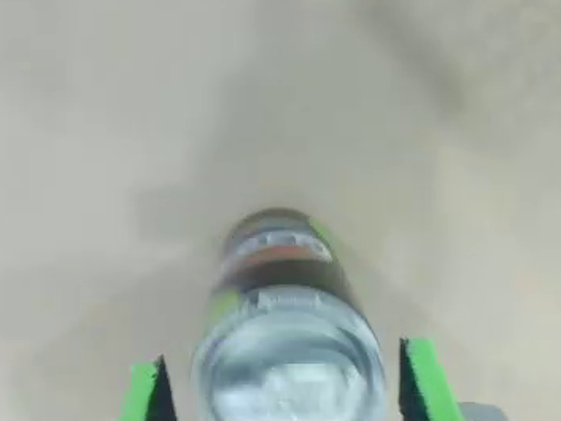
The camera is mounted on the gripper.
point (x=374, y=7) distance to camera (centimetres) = 25.8
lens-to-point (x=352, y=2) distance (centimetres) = 25.7
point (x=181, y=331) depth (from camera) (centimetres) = 29.5
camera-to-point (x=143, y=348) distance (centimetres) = 29.6
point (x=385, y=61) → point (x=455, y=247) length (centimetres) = 10.2
